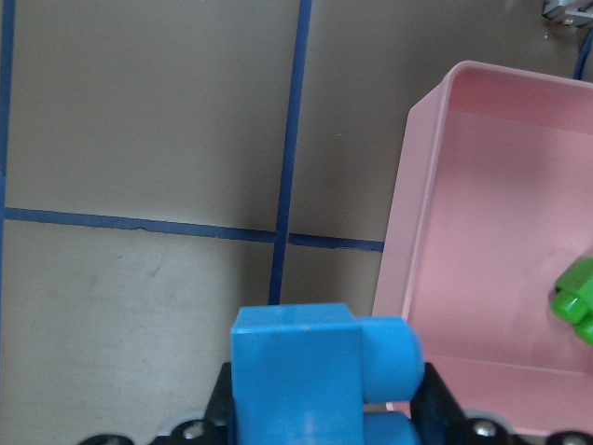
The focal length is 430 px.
What's the distance from my viewpoint to the point at <59, 267>? (in meters)

0.373 m

Using depth, how far is the point at <141, 33> from the point at <392, 200>? (in meters)

0.254 m

Which would the camera see as farther away: the point at <530, 103> or the point at <434, 430>?

the point at <530, 103>

The point at <141, 33> or the point at <242, 408>, which one's closer?

the point at <242, 408>

Give me the depth of the point at <539, 396>. (in meters)

0.354 m

What's the camera depth reading for the point at <392, 200>? (in meters)

0.384 m

distance from the point at <242, 408> to the point at <530, 103>? (in meters)

0.312 m

